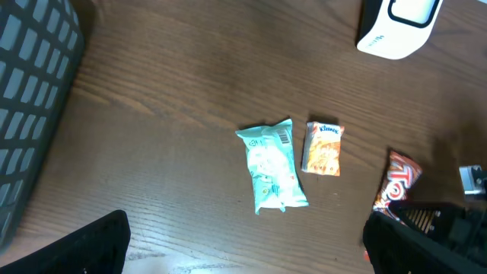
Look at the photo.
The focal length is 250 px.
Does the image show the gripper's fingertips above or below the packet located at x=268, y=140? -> The gripper's fingertips appear below the packet located at x=268, y=140 in the image.
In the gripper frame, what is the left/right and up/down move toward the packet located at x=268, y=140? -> You'd move 3.1 centimetres to the right and 7.8 centimetres down.
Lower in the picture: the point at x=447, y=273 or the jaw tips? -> The point at x=447, y=273 is lower in the picture.
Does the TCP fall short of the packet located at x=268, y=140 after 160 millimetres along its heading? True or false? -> True
